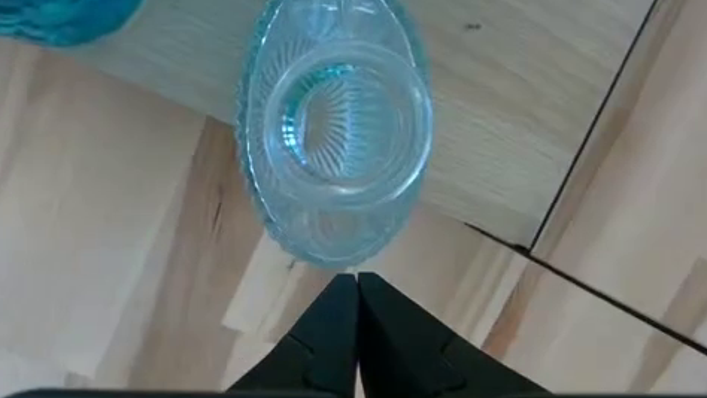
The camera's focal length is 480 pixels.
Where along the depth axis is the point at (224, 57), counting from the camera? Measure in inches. Around 6.4 in.
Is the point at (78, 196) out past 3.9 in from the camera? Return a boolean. True
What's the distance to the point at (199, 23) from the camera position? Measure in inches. The point at (199, 23) sits about 6.2 in away.
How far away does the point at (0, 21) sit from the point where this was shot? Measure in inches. Close to 4.1 in.
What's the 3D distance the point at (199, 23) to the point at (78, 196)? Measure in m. Just about 0.098 m.
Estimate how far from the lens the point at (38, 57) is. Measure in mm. About 187 mm.
